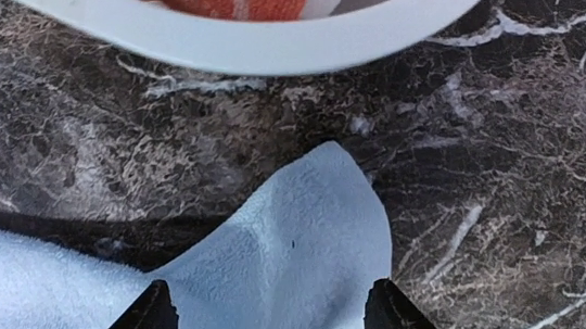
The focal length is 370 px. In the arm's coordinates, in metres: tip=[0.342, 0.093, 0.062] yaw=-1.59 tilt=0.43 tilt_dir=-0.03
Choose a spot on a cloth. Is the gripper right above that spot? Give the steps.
Cloth: pixel (271, 290)
Spot straight below the gripper: (271, 251)
Gap right in the picture ≈ 0.000 m
Gap up in the picture ≈ -0.015 m
Picture right, in the arm's axes = (cos(yaw), sin(yaw)) = (cos(-1.59), sin(-1.59)) = (-0.019, -1.000)
Picture up, in the arm's axes = (-sin(yaw), cos(yaw)) = (1.000, -0.019)
Move = gap right × picture right + gap up × picture up = 0.000 × (-0.019, -1.000) + (-0.015) × (1.000, -0.019) = (-0.015, 0.000) m
Goal = tip + move = (0.342, 0.093) + (-0.015, 0.000) = (0.327, 0.093) m
Distance to move = √((-0.015)² + 0.000²) = 0.015 m
Lined up (within 0.02 m)? 0.015 < 0.02, so yes
